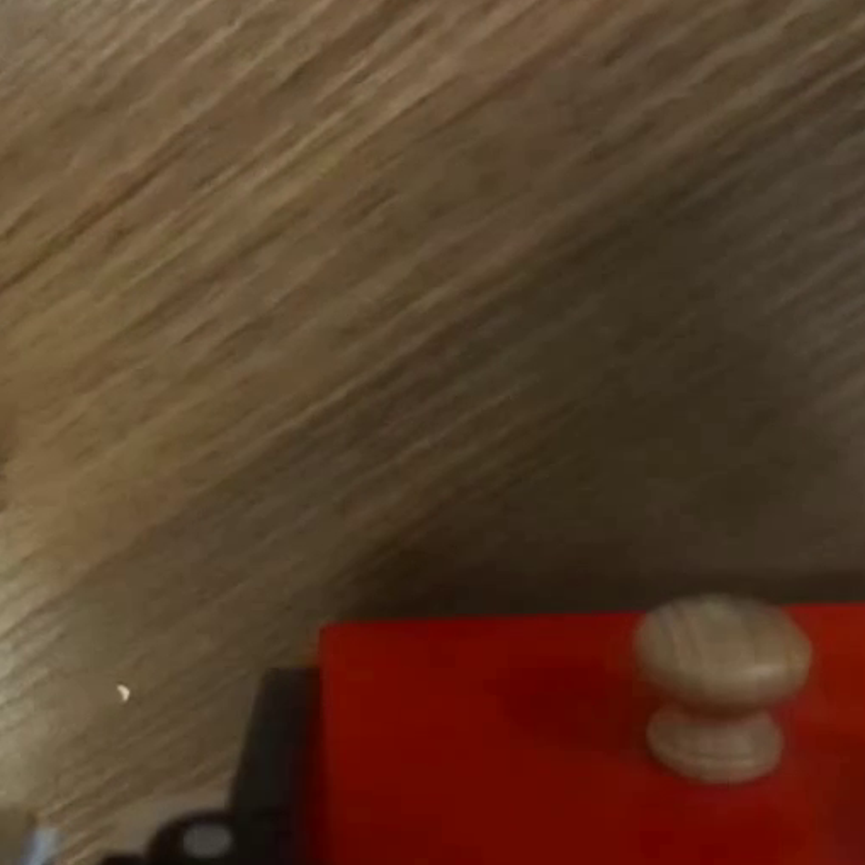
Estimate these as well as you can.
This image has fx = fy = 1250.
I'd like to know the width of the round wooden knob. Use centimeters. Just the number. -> 1.9
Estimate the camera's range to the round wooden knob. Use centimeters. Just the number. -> 16.6
